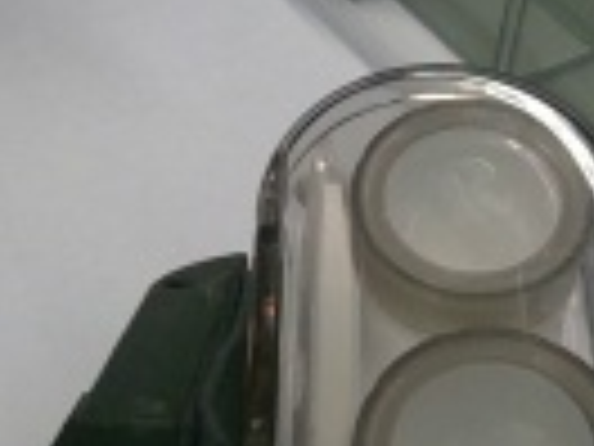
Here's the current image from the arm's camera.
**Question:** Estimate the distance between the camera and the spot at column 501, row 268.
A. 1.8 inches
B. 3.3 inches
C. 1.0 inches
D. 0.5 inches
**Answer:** B. 3.3 inches

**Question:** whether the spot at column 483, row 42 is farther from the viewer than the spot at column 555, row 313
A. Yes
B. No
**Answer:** A. Yes

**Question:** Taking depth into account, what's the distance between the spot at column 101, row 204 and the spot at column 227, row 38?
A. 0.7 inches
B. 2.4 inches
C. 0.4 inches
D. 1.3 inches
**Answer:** B. 2.4 inches

